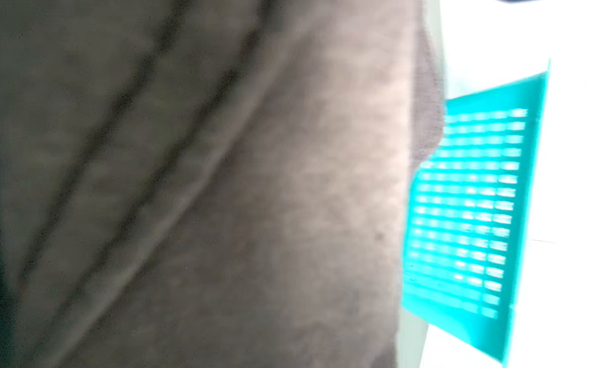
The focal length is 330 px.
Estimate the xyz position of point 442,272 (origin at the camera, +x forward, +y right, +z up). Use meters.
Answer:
(0.344, 0.141, -0.083)

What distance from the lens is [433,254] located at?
0.352m

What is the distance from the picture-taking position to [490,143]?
339 mm

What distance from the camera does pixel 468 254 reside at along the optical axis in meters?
0.332

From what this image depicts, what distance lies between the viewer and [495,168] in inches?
13.08

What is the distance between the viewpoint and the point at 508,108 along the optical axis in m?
0.337

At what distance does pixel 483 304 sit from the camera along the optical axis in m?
0.315

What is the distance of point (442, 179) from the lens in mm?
361

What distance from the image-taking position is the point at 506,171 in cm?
32.6

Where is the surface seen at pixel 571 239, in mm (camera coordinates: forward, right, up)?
(662, 486, -98)
